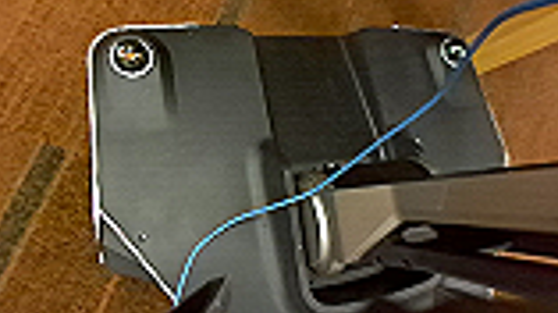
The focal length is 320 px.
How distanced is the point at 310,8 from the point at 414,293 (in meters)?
0.724

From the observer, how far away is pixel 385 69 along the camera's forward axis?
540mm

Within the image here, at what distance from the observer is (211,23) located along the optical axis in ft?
2.547

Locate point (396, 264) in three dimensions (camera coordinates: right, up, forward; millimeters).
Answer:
(116, -108, 323)

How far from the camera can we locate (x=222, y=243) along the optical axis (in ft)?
1.243

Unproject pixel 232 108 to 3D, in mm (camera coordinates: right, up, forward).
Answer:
(-63, 65, 436)

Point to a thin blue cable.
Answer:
[332,176]

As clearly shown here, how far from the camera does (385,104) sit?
523 millimetres

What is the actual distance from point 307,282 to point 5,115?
655 mm

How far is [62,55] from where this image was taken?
0.660 m

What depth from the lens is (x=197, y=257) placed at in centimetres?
37.1

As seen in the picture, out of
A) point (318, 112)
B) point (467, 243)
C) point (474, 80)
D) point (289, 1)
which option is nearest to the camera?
point (467, 243)

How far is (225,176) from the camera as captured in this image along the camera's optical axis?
0.405 m

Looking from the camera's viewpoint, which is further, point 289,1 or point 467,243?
point 289,1

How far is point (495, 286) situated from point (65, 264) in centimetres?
68.6

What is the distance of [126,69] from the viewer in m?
0.402

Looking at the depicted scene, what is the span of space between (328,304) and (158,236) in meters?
0.216

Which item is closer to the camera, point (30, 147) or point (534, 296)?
point (534, 296)
